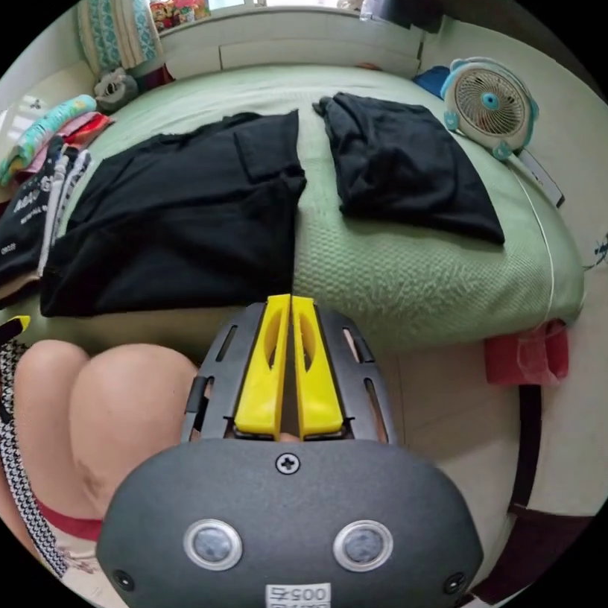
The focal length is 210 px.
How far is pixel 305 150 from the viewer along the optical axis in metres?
0.305

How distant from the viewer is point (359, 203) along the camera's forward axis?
225 mm

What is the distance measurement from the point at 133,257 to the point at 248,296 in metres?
0.191

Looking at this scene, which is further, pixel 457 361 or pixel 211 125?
pixel 457 361

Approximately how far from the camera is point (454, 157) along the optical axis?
0.285 metres

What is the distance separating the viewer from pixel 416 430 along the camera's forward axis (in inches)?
24.53

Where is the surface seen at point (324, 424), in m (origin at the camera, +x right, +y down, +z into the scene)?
(0.007, 0.038, 0.060)

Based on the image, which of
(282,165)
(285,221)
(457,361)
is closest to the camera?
(285,221)

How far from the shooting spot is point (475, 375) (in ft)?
2.253

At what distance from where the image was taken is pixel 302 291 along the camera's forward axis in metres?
0.227

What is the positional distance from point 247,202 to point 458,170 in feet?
1.248

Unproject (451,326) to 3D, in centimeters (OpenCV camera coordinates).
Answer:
(21.2, 3.2, 25.4)

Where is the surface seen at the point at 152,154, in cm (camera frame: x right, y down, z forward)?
(-34.8, -34.8, 32.8)

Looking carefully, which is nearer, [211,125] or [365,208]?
[365,208]

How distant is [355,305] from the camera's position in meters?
0.231

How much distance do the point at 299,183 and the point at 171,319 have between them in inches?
8.79

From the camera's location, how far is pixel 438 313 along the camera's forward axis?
0.797 ft

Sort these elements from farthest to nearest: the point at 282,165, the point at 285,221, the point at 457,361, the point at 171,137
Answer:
the point at 457,361 → the point at 171,137 → the point at 282,165 → the point at 285,221

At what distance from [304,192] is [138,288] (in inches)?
10.11

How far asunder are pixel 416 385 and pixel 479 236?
2.007 feet

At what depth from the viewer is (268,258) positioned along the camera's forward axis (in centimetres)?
21.7

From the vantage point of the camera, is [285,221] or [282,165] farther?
[282,165]

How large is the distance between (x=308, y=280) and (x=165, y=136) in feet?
1.756
